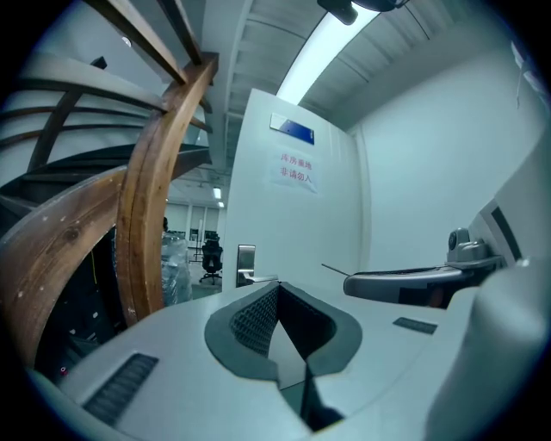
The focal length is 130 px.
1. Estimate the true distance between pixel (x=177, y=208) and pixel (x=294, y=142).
4.259 metres
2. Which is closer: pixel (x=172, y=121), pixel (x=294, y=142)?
pixel (x=172, y=121)
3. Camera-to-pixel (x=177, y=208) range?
3.471 metres
